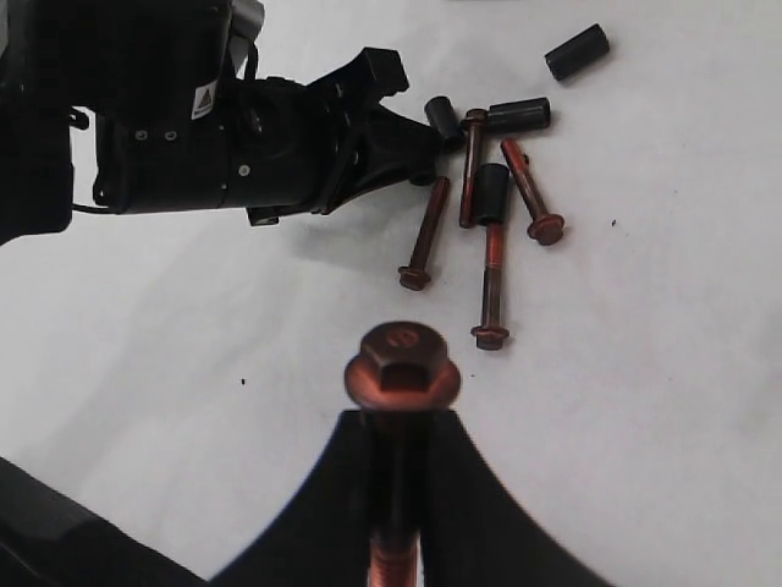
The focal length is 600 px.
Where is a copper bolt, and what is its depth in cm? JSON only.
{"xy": [473, 122], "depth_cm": 36.6}
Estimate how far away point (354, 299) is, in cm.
38.3
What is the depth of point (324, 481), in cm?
8.9
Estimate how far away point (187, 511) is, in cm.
39.2
